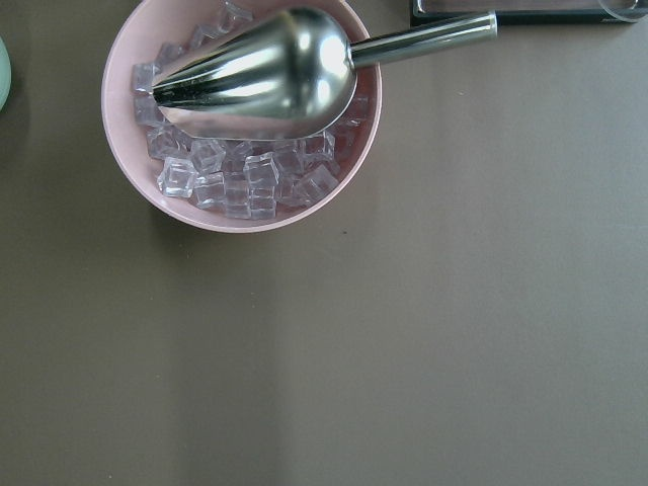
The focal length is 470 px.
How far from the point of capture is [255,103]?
333 millimetres

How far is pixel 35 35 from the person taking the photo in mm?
442

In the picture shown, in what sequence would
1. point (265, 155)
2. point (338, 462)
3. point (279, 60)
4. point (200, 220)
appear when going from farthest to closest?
1. point (338, 462)
2. point (265, 155)
3. point (200, 220)
4. point (279, 60)

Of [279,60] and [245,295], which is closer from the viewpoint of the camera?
[279,60]

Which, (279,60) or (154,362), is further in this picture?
(154,362)

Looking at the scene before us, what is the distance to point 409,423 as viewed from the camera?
16.15 inches

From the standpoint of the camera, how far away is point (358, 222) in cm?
42.4

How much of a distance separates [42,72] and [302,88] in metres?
0.281

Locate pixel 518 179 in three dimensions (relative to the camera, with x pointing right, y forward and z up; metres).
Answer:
(0.175, 0.424, 0.056)

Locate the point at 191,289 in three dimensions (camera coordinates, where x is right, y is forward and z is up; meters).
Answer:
(-0.120, 0.422, -0.043)

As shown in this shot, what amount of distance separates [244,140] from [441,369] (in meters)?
0.258

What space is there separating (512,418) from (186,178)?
0.343m

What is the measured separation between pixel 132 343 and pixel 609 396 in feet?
1.391

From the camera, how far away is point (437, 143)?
428 millimetres

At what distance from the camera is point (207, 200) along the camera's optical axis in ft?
1.244

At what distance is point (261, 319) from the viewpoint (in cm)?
41.9

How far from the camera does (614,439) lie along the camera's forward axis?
15.97 inches

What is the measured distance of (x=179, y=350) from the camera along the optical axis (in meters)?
0.419

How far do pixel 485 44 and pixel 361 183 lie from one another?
0.572ft

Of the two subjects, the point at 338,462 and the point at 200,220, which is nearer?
the point at 200,220

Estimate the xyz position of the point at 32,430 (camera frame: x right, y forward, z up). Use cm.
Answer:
(-26.1, 41.5, -16.9)

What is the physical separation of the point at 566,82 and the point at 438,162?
0.459 feet

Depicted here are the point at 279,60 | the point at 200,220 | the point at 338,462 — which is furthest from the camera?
the point at 338,462
